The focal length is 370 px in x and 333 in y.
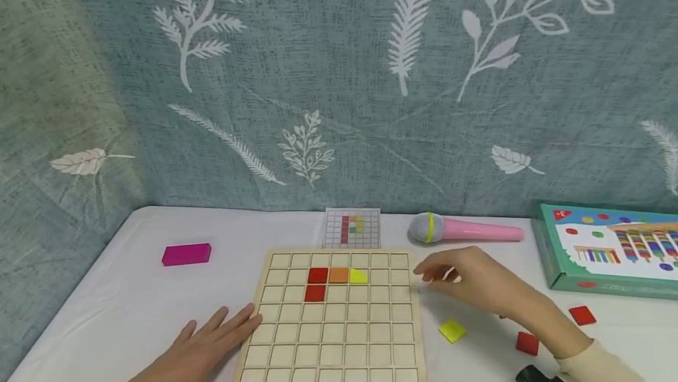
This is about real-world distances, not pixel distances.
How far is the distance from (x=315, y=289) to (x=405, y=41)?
1.212 ft

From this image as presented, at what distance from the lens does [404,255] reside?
552 millimetres

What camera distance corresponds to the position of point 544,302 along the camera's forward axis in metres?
0.364

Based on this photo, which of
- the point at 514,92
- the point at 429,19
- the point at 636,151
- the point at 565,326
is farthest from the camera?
the point at 636,151

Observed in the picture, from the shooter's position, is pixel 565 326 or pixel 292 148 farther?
pixel 292 148

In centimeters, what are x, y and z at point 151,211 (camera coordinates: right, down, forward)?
(-30.2, 3.7, 64.5)

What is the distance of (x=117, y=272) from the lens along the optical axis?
0.555m

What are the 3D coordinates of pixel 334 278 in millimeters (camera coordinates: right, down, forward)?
(-5, 137, 527)

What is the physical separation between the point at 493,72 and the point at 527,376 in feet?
1.233

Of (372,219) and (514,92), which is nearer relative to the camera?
(514,92)

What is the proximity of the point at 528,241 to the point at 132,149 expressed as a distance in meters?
0.622

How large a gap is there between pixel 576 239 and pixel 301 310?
0.403 metres

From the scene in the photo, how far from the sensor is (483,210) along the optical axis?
0.607 metres

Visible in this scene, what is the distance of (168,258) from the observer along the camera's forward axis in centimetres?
56.3

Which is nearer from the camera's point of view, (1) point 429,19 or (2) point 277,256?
(1) point 429,19

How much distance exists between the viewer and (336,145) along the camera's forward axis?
0.534 meters

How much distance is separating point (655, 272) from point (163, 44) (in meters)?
0.686

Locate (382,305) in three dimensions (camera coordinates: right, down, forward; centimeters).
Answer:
(5.9, 17.0, 49.4)

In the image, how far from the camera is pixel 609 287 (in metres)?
0.469

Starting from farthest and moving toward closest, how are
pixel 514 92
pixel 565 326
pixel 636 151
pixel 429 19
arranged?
pixel 636 151 > pixel 514 92 > pixel 429 19 > pixel 565 326

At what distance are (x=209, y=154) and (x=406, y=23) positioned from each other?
33.7 centimetres

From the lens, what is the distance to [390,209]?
2.068 feet

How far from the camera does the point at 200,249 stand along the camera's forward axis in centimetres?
57.5
